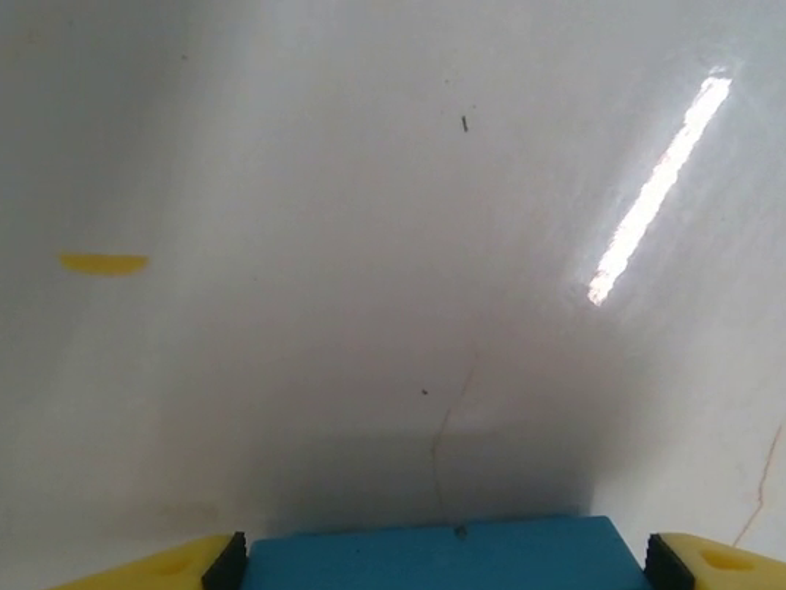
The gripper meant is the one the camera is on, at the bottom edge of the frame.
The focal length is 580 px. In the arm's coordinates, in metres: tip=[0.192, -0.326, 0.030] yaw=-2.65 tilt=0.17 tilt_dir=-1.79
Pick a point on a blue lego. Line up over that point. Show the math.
Blue lego: at (436, 587)
Spot straight below the gripper: (446, 564)
Offset right in the image ≈ -0.002 m
Offset up in the image ≈ 0.003 m
Image right, in the arm's axes = (cos(yaw), sin(yaw)) = (cos(-2.65), sin(-2.65)) = (-0.882, -0.472)
Image up, in the arm's axes = (-sin(yaw), cos(yaw)) = (0.472, -0.882)
Move = offset right · image right + offset up · image up = -0.002 · (-0.882, -0.472) + 0.003 · (0.472, -0.882) = (0.003, -0.002) m
Target = tip + move = (0.192, -0.326) + (0.003, -0.002) = (0.195, -0.328) m
Length of the move = √(0.003² + (-0.002)²) = 0.004 m
Lined up before moving (within 0.02 m)? 0.004 < 0.02, so yes
